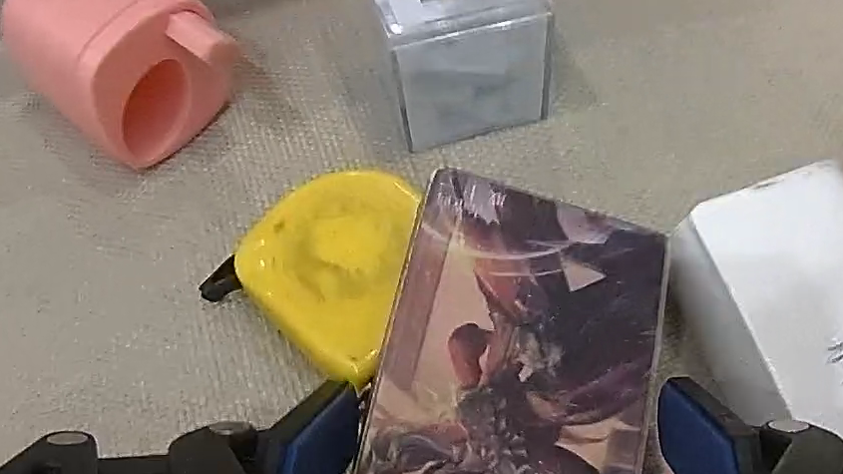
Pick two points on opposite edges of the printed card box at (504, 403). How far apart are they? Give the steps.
Actual size ≈ 5.4 cm
Edge pixels: (379, 374), (645, 437)
Apparent size = sqrt((645 - 379)^2 + (437 - 374)^2) = 273 px
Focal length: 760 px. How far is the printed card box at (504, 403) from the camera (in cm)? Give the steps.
Distance = focal length * actual size / apparent size = 760 * 5.4 / 273 = 15.0 cm
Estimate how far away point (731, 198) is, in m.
0.196
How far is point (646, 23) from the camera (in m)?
0.289
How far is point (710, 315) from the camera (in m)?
0.184
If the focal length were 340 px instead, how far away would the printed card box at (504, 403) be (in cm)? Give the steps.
Distance = focal length * actual size / apparent size = 340 * 5.4 / 273 = 6.7 cm
